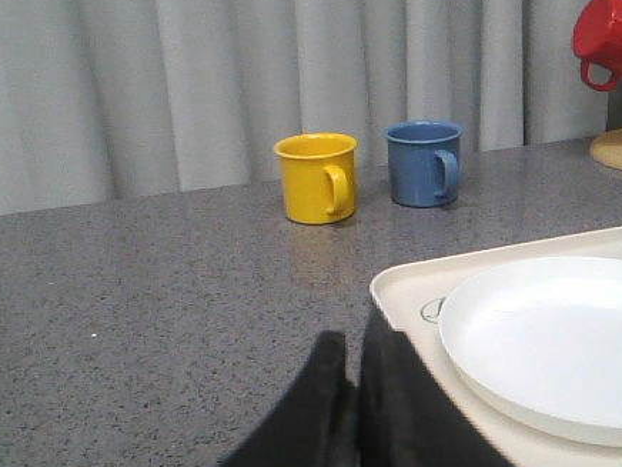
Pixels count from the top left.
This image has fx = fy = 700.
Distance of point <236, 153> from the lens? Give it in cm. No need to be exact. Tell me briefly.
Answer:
The z-distance from the camera to point <236, 153> is 76 centimetres.
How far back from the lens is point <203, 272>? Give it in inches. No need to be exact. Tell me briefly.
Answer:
The distance from the camera to point <203, 272> is 22 inches.
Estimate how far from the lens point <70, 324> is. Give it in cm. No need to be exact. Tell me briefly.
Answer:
The distance from the camera to point <70, 324> is 51 centimetres.
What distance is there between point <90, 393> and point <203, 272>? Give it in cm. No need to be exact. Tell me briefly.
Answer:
A string stretched from point <90, 393> to point <203, 272> would measure 16 centimetres.
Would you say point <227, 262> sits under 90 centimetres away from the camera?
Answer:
yep
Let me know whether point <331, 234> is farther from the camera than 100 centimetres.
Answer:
nope
